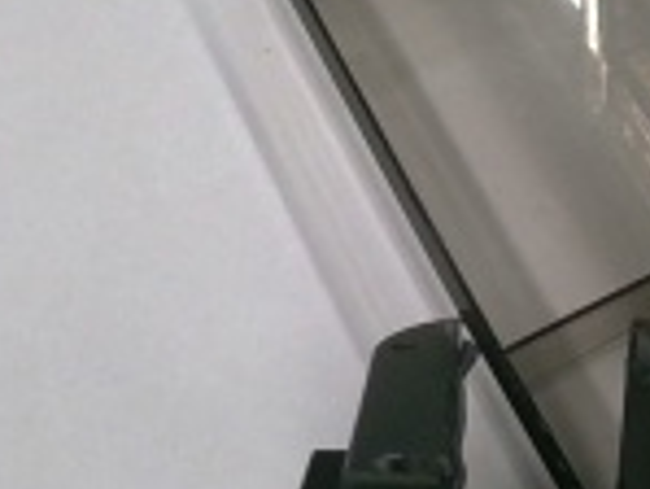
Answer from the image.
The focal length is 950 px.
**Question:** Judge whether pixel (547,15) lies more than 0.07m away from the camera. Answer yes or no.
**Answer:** Yes

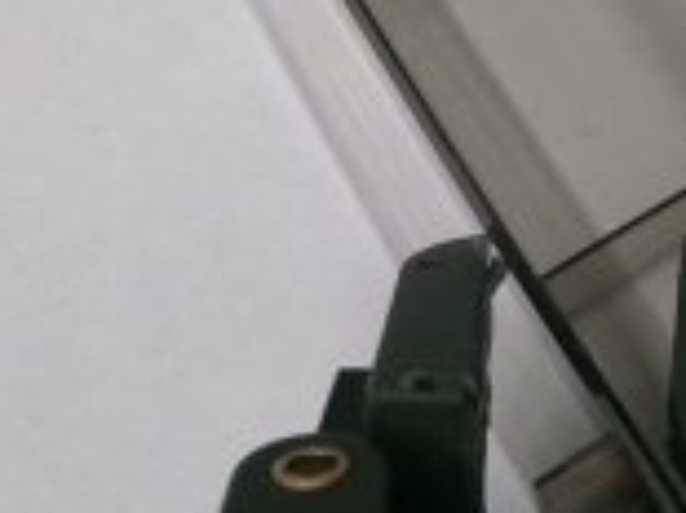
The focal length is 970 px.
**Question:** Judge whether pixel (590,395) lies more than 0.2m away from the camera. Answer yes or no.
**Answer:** No

